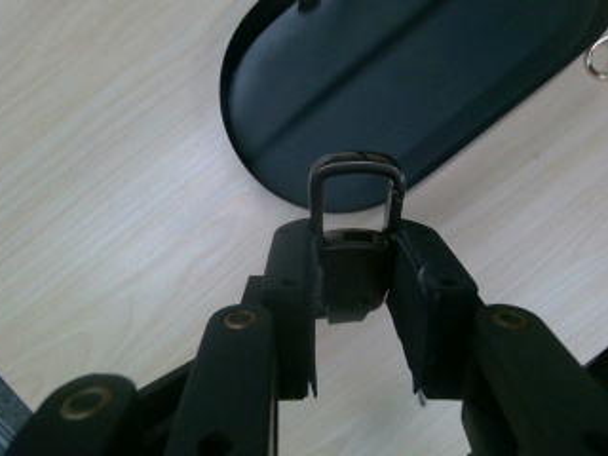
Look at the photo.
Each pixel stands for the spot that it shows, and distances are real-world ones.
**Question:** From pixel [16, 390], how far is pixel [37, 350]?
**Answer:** 1.3 inches

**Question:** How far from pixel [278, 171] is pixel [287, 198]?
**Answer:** 0.8 inches

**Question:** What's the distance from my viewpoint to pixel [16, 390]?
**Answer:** 11.9 inches

